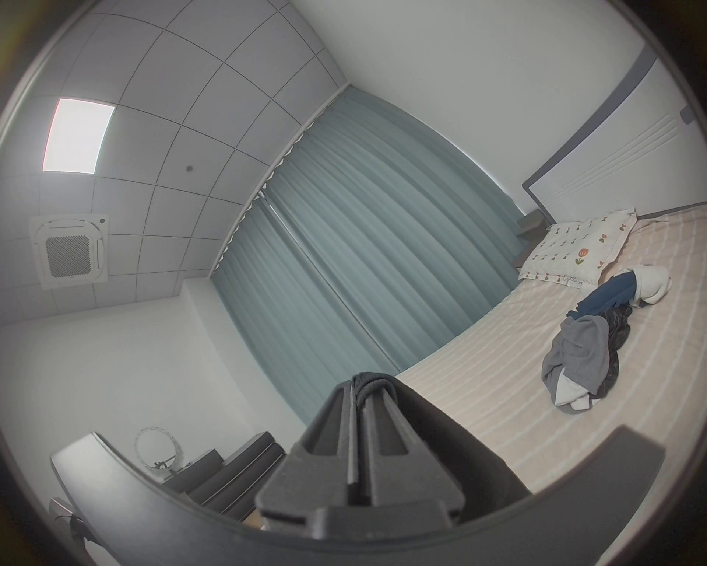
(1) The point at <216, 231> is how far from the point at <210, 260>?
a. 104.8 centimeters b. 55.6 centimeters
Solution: b
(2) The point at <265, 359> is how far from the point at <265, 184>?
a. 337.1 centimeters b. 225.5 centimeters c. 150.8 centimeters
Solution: b
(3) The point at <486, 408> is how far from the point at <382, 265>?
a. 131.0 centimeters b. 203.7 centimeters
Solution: a
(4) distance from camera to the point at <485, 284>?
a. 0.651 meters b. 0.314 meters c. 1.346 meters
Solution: c
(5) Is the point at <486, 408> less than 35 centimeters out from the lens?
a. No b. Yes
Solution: a
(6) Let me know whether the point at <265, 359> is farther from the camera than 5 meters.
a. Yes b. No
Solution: b
